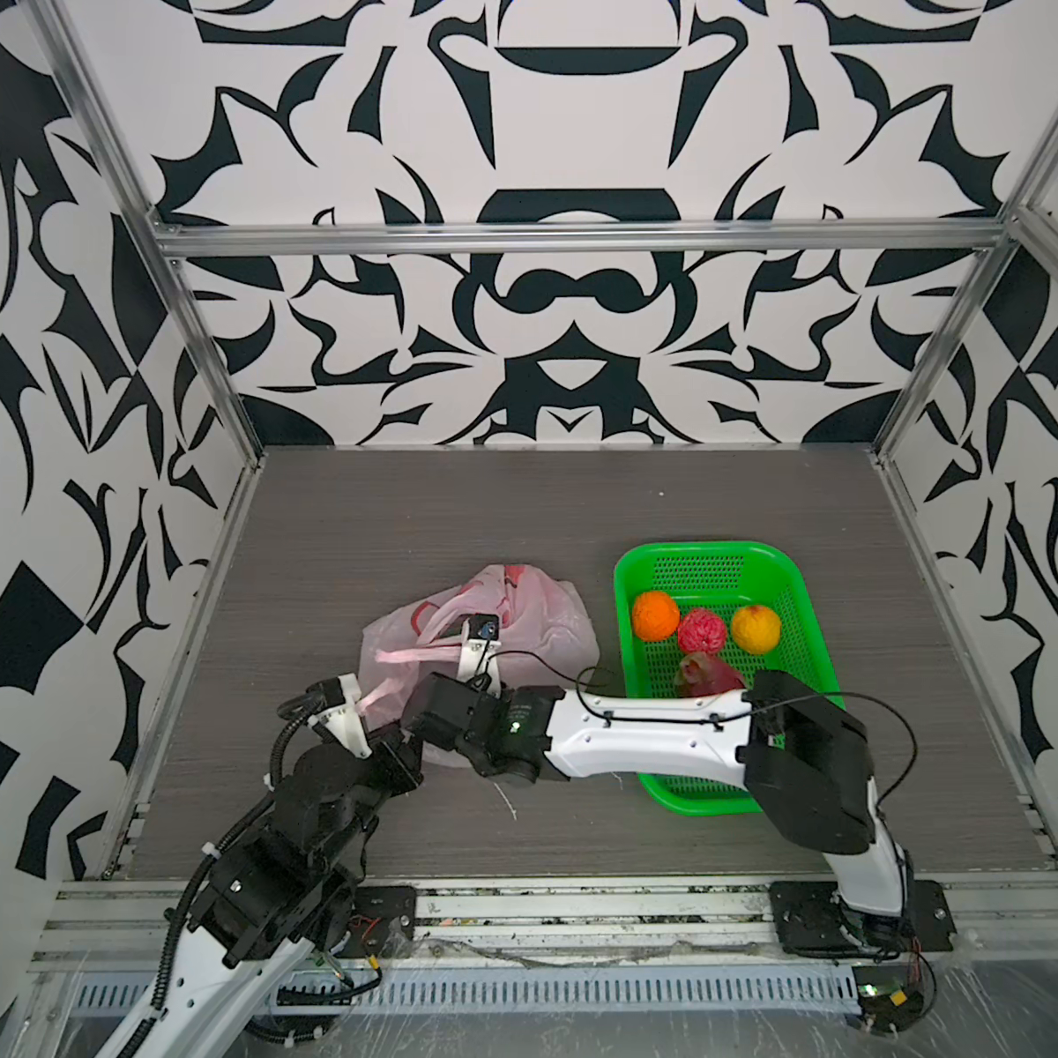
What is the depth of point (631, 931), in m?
0.75
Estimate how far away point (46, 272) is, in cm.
77.3
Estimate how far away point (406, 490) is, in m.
1.21
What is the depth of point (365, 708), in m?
0.65
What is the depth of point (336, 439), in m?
1.28
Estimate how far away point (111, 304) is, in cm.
89.3
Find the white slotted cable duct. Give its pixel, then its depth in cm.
(746, 987), 71.6 cm
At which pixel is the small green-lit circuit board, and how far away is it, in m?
(892, 999), 0.713 m
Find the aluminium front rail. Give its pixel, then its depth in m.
(1024, 922), 0.776 m
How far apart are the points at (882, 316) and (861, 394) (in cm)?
15.3
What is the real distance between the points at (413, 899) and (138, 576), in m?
0.58
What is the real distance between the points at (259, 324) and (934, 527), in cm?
119.4
